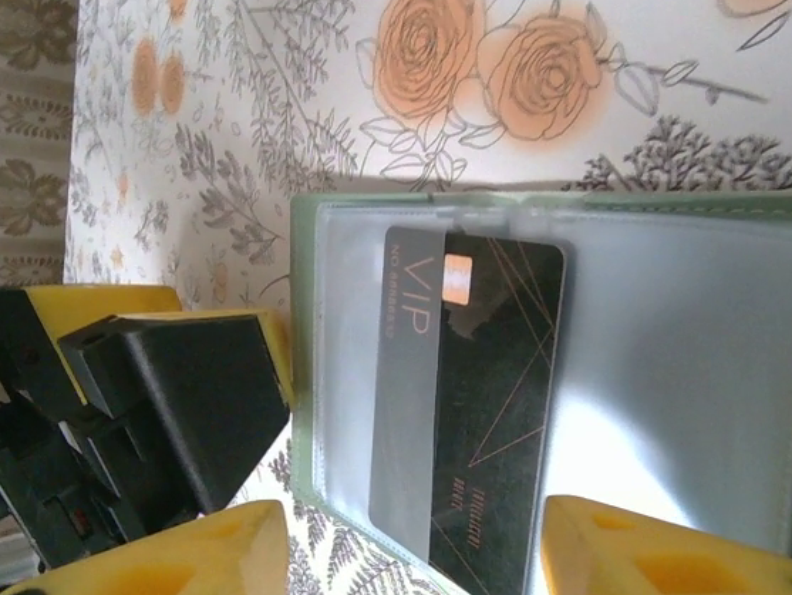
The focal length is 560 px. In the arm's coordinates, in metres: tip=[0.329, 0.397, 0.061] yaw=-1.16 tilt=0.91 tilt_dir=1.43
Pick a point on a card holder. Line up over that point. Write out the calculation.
Card holder: pixel (688, 369)
Spot straight below the gripper: (553, 469)
Gap right in the image ≈ 0.028 m
Gap up in the image ≈ 0.024 m
Image right, in the arm's axes = (cos(yaw), sin(yaw)) = (cos(-1.16), sin(-1.16)) = (0.399, -0.917)
Image up, in the arm's axes = (-sin(yaw), cos(yaw)) = (0.917, 0.399)
Move = gap right × image right + gap up × image up = 0.028 × (0.399, -0.917) + 0.024 × (0.917, 0.399) = (0.033, -0.016) m
Target = tip + move = (0.329, 0.397) + (0.033, -0.016) = (0.362, 0.381) m
Distance to move = √(0.033² + (-0.016)²) = 0.037 m
Lined up already (within 0.02 m)? 0.037 ≥ 0.02, so no
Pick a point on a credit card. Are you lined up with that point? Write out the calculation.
Credit card: pixel (496, 397)
Spot straight below the gripper: (553, 469)
Gap right in the image ≈ -0.014 m
Gap up in the image ≈ 0.014 m
Image right, in the arm's axes = (cos(yaw), sin(yaw)) = (cos(-1.16), sin(-1.16)) = (0.399, -0.917)
Image up, in the arm's axes = (-sin(yaw), cos(yaw)) = (0.917, 0.399)
Move = gap right × image right + gap up × image up = -0.014 × (0.399, -0.917) + 0.014 × (0.917, 0.399) = (0.007, 0.018) m
Target = tip + move = (0.329, 0.397) + (0.007, 0.018) = (0.336, 0.415) m
Distance to move = √(0.007² + 0.018²) = 0.019 m
Lined up (within 0.02 m)? 0.019 < 0.02, so yes
